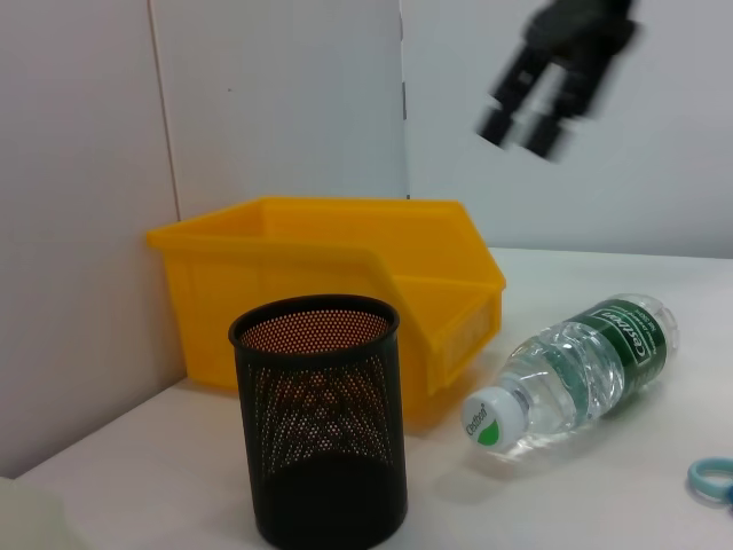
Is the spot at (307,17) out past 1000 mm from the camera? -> No.
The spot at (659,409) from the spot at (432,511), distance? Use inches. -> Approximately 6.8 in.
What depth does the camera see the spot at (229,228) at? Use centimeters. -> Approximately 55.0 cm.
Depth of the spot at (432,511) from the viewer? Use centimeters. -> Approximately 35.6 cm.
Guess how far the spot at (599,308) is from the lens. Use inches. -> Approximately 17.8 in.
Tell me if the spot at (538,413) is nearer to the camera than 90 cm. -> Yes.
